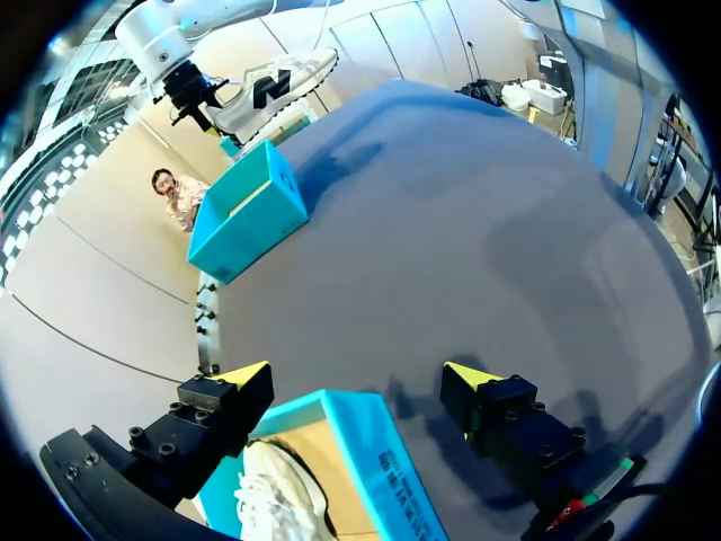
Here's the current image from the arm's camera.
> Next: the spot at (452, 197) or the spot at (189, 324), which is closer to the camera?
the spot at (452, 197)
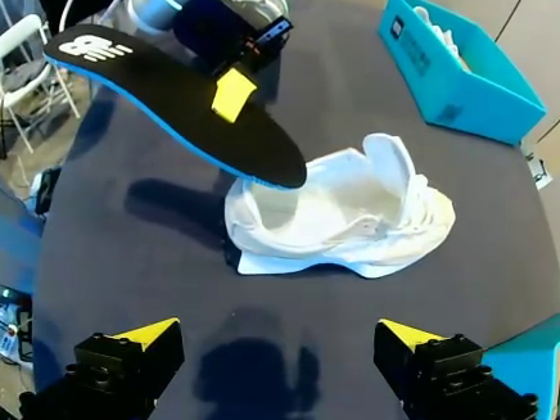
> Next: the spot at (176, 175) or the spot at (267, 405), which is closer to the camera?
the spot at (267, 405)
